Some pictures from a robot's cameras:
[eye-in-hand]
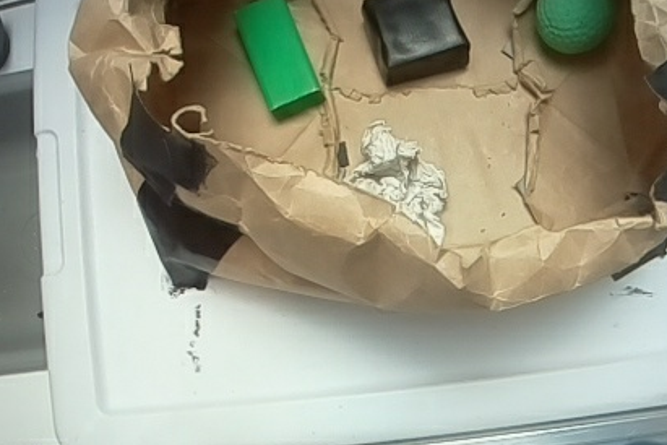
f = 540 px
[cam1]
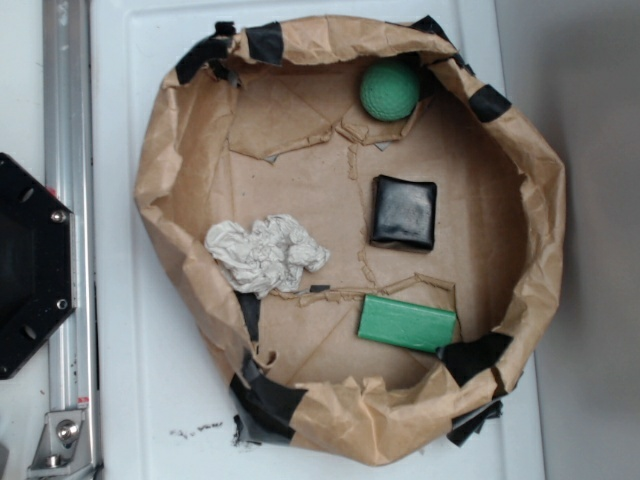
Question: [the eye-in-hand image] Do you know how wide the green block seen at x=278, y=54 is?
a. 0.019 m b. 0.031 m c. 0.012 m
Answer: b. 0.031 m

